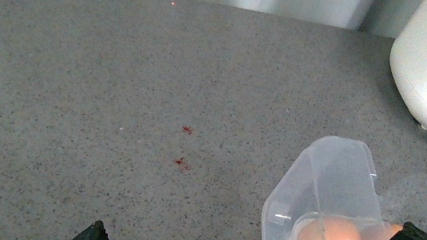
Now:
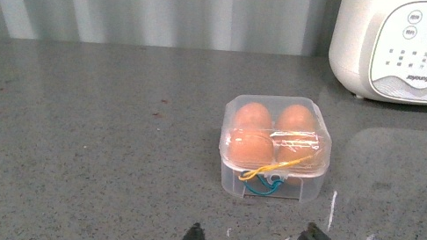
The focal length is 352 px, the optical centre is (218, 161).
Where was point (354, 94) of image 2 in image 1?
[418, 123]
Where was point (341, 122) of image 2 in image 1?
[411, 184]
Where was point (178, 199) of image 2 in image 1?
out of view
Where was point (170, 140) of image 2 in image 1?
[208, 225]
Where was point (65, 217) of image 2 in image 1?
out of view
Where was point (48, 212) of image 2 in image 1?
out of view
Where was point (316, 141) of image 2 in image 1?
out of view
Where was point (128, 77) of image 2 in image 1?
[130, 67]
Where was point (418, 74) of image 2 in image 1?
out of view
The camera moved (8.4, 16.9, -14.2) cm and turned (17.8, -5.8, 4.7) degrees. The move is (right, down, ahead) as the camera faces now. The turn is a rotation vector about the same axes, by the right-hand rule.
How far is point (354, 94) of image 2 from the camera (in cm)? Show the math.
In image 1: (418, 123)
Lens distortion: small
With the camera's turn undone = (418, 123) rotated by (-17.8, 5.8, -4.7) degrees = (471, 215)
Parallax in y = 215 - 94 = 121 px
Pixels from centre = 215 - 161 = 54 px
Depth = (focal length · move down - pixels from centre · move ahead) / parallax = (352 · 16.9 - 54 · (-14.2)) / 121 = (5948.8 - (-766.8)) / 121 = 6715.6 / 121 = 55.5 cm
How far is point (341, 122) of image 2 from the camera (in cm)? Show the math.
In image 1: (411, 184)
Lens distortion: small
With the camera's turn undone = (411, 184) rotated by (-17.8, 5.8, -4.7) degrees = (482, 285)
Parallax in y = 285 - 122 = 163 px
Pixels from centre = 285 - 161 = 124 px
Depth = (focal length · move down - pixels from centre · move ahead) / parallax = (352 · 16.9 - 124 · (-14.2)) / 163 = (5948.8 - (-1760.8)) / 163 = 7709.6 / 163 = 47.3 cm
